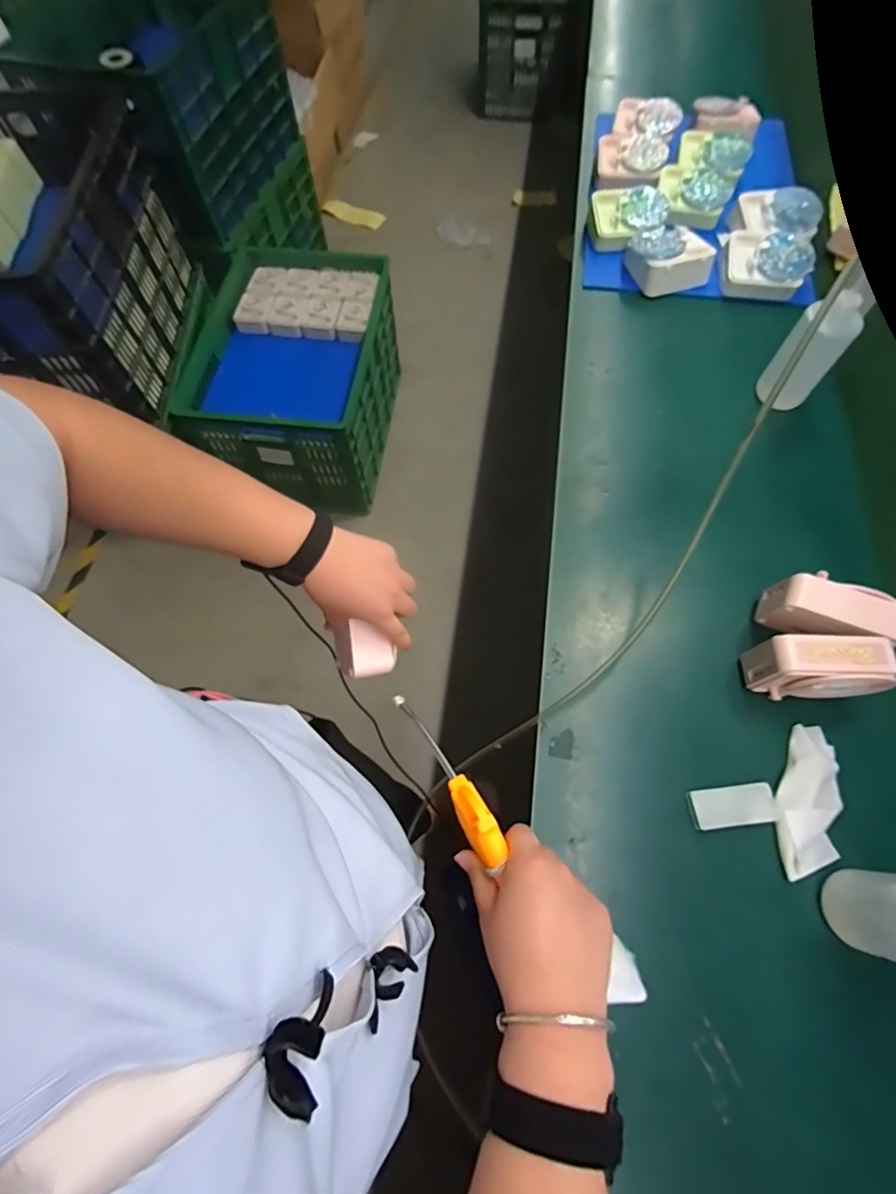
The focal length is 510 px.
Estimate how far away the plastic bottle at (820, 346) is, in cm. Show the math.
Opposite edges: (852, 290), (761, 402)
Physical span ≈ 21.1 cm
Apparent span = √((852 − 761)² + (402 − 290)²) = 144 px
Depth = focal length × physical span / apparent span = 510 × 21.1 / 144 = 74.7 cm
